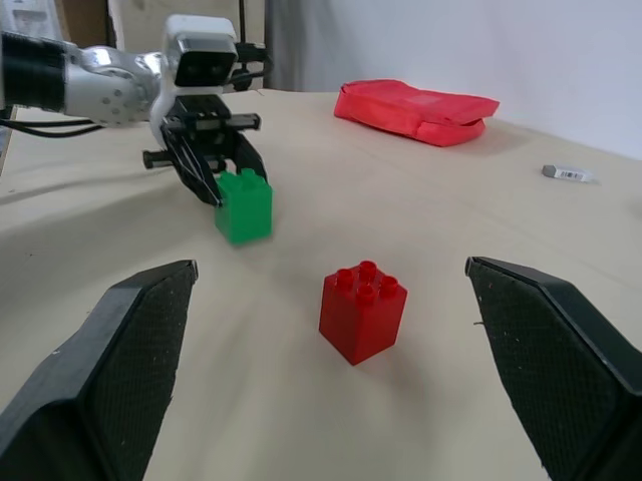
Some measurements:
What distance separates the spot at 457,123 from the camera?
About 22.7 in from the camera.
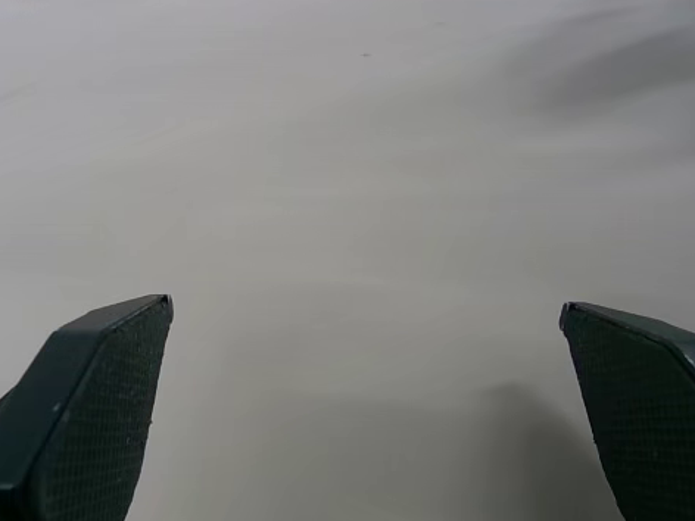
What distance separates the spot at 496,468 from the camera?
About 4.0 in from the camera.
